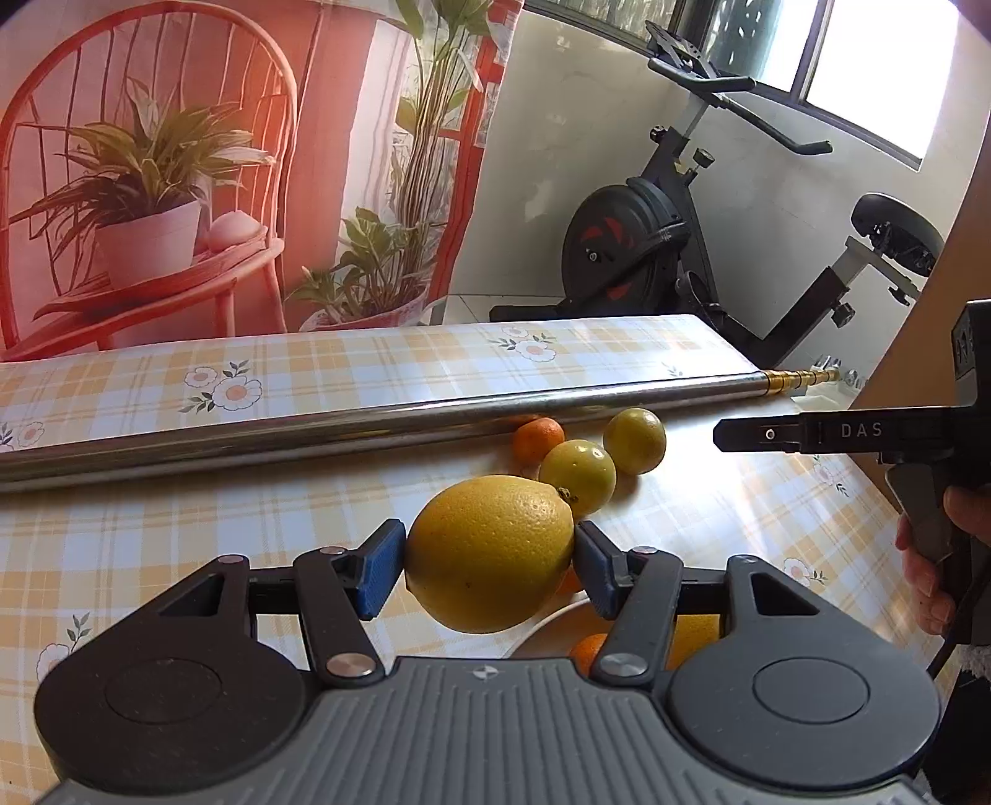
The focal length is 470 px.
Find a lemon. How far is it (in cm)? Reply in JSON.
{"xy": [490, 546], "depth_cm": 12.4}
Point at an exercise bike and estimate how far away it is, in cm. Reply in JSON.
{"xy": [635, 256], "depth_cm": 111.6}
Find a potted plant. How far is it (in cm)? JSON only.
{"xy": [139, 197], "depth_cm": 35.3}
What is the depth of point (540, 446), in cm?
29.8
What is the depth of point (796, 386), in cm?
49.6
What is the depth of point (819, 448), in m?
0.185
